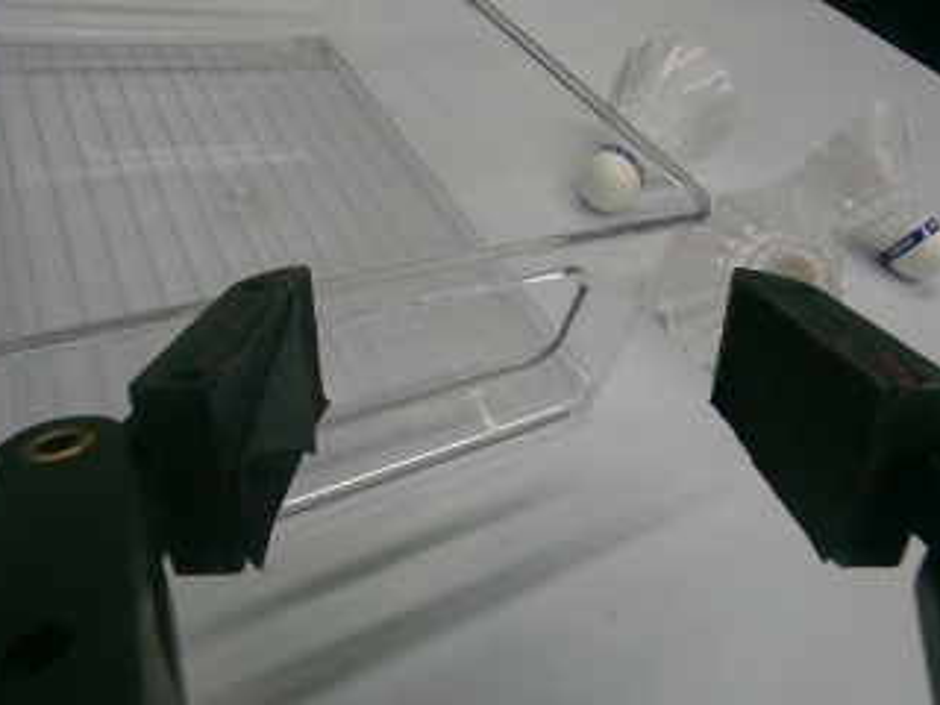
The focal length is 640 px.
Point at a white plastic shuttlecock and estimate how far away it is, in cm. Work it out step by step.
Location: (856, 174)
Opposite edges: (840, 129), (927, 278)
Size in the image = √((927 − 840)² + (278 − 129)²) = 173 px
True size ≈ 8.1 cm
Depth = focal length × true size ÷ size in the image = 640 × 8.1 ÷ 173 = 30.0 cm
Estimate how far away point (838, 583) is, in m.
0.179
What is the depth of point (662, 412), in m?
0.208
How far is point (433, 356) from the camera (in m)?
0.201
